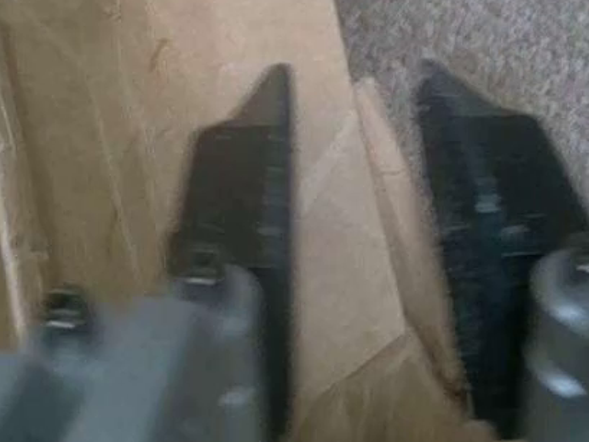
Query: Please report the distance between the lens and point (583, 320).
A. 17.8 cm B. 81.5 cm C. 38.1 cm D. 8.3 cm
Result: D.
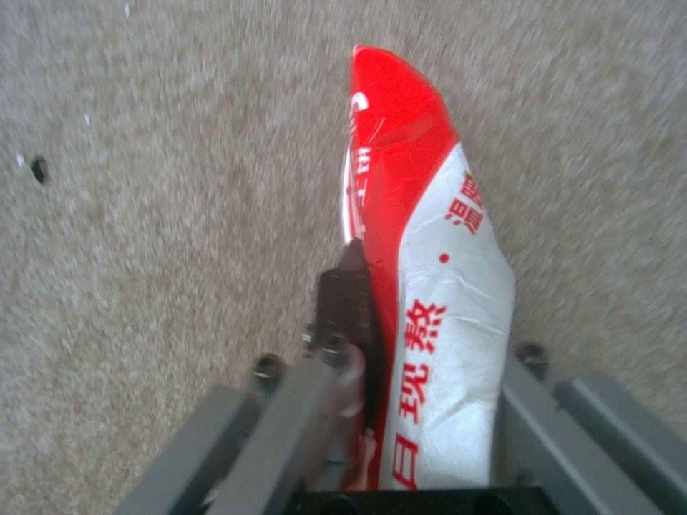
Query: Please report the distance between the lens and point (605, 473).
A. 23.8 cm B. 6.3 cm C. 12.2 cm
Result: B.
